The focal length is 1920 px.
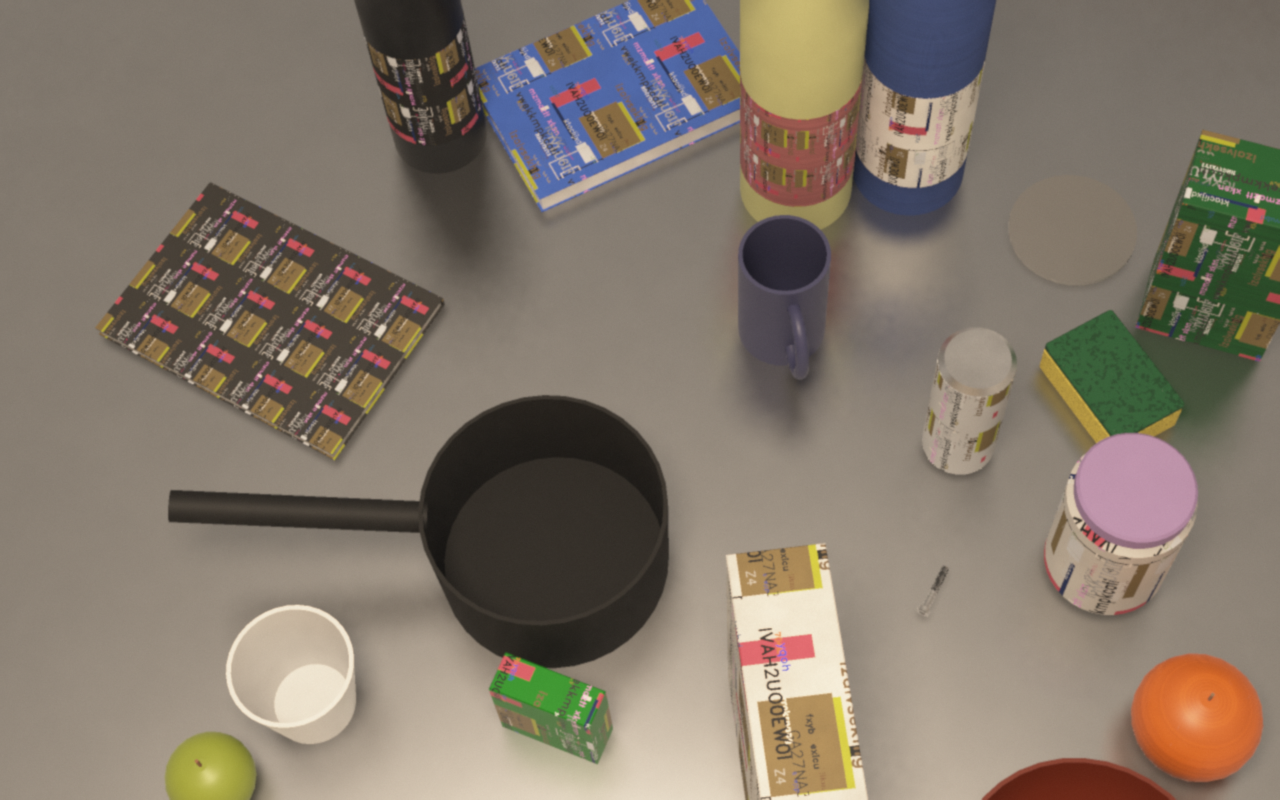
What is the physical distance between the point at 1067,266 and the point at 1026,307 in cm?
4.7

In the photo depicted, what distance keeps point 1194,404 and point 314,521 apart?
646mm

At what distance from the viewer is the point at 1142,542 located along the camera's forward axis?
1.235m

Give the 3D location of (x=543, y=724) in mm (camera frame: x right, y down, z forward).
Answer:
(-64, 216, 1282)

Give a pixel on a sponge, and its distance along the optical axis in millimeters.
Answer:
(1110,380), 1394 millimeters

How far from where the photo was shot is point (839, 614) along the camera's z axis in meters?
1.360

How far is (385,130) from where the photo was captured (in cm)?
156.4

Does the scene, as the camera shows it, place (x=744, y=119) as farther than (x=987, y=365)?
Yes

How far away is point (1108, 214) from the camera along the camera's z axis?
4.896 feet

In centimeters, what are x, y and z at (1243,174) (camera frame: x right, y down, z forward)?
(40.9, -15.3, 130.3)

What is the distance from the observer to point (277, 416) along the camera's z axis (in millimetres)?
1439

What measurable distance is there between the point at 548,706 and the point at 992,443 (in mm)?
373

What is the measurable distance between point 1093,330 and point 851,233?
20.5cm

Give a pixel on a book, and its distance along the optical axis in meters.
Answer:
[271, 319], 1.477 meters

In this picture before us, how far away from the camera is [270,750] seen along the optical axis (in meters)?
1.334

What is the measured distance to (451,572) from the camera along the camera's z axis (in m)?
1.383

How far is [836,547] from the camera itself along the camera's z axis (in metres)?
1.383

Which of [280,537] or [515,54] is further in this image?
[515,54]

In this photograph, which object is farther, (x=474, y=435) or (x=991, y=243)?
(x=991, y=243)
